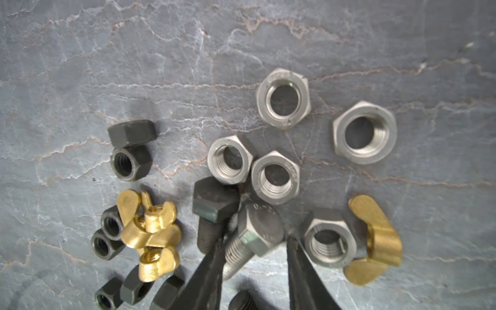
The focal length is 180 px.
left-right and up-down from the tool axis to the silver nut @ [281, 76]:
Right by 0.8 cm and up by 8.0 cm.
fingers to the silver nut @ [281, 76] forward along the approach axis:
2.1 cm.
